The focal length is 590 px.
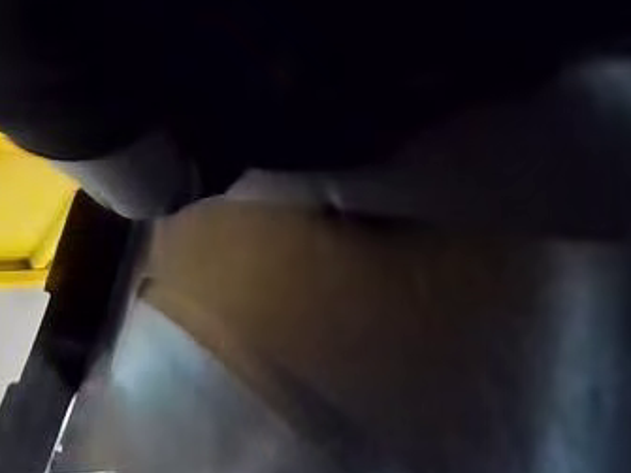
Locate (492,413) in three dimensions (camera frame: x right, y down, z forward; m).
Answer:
(0.025, 0.025, 0.085)

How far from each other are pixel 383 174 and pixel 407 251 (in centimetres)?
1.6

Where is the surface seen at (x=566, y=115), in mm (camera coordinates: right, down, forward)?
(34, -16, 80)

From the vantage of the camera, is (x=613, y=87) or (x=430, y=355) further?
(x=430, y=355)

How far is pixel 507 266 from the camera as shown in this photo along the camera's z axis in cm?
8.6

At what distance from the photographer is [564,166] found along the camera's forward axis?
0.08m

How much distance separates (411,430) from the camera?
98 mm

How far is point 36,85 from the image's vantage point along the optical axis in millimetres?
63

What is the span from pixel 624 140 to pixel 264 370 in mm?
99

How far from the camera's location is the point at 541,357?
0.257 feet

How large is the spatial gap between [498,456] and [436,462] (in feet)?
0.04

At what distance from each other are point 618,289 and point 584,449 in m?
0.02

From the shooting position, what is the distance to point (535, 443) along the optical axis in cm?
7.8

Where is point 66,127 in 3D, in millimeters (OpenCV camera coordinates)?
(-29, -13, 70)

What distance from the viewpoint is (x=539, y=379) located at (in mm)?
78

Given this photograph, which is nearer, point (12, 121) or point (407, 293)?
point (12, 121)

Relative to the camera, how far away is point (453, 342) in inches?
3.68

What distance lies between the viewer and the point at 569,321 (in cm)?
7.5

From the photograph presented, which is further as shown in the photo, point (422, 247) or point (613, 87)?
point (422, 247)

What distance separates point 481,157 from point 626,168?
0.02 meters

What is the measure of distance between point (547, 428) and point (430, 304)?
0.03m
